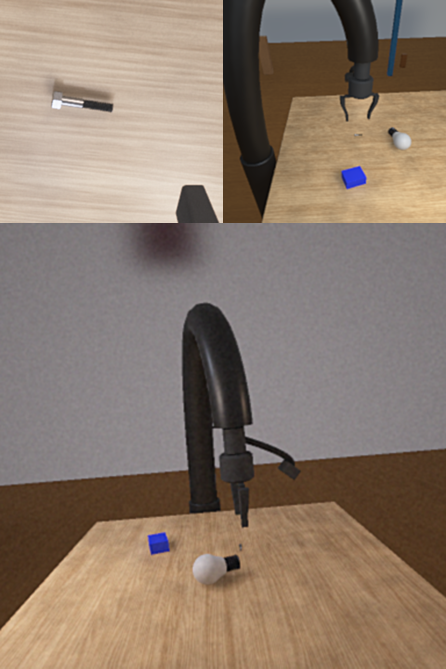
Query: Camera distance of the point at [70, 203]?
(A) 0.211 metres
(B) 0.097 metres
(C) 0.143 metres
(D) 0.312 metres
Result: (A) 0.211 metres
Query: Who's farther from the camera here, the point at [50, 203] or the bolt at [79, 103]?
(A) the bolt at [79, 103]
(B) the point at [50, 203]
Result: (B) the point at [50, 203]
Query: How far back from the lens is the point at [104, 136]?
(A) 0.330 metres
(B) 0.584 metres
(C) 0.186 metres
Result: (C) 0.186 metres
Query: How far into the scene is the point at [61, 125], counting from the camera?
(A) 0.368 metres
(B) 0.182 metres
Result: (B) 0.182 metres
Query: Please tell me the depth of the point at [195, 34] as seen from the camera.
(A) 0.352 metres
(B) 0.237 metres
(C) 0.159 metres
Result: (C) 0.159 metres
